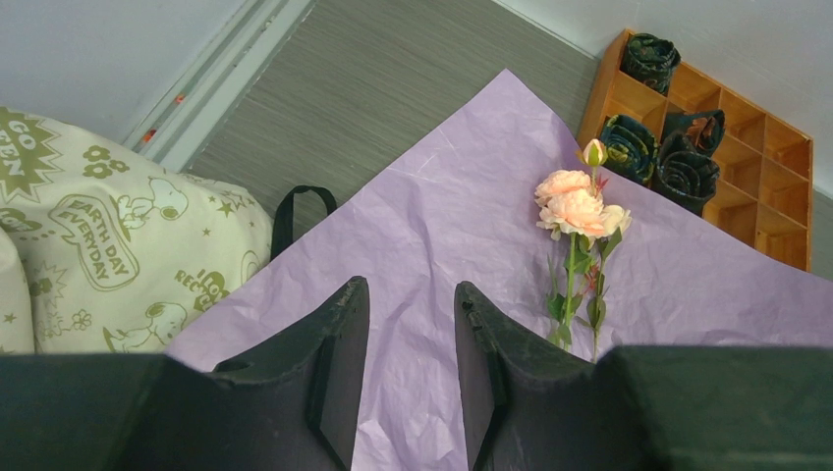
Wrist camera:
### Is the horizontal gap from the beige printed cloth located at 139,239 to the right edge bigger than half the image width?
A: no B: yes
B

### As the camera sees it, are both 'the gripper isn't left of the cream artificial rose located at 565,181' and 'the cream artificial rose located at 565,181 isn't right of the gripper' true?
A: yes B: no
B

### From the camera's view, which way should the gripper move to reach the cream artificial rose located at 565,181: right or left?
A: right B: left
A

